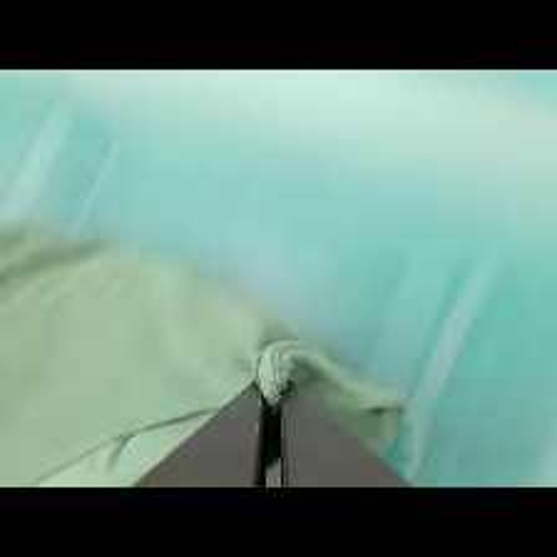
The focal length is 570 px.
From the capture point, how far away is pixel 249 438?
0.125 meters

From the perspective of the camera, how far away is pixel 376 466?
11.2cm

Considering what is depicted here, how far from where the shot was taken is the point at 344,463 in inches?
4.42

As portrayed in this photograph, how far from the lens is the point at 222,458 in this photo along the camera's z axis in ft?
0.375

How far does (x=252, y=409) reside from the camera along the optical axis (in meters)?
0.142

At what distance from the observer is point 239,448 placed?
11.9cm

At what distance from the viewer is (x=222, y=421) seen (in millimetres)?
135

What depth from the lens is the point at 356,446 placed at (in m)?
0.122

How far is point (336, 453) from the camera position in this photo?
117mm
